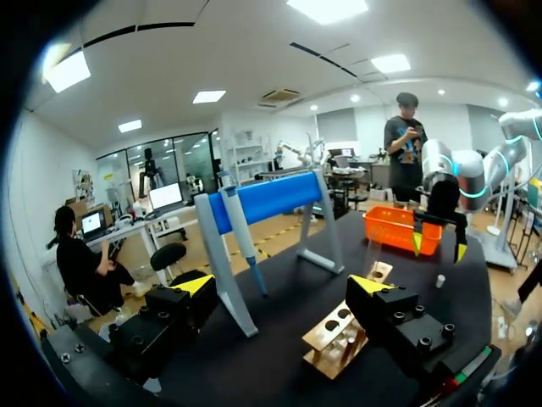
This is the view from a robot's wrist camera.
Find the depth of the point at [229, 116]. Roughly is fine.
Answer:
168 inches
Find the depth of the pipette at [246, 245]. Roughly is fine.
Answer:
11 inches
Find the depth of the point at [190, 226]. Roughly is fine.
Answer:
131 inches
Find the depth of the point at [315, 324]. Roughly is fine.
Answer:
12 inches
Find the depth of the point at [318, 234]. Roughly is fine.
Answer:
27 inches
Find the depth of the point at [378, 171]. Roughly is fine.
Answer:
138 inches
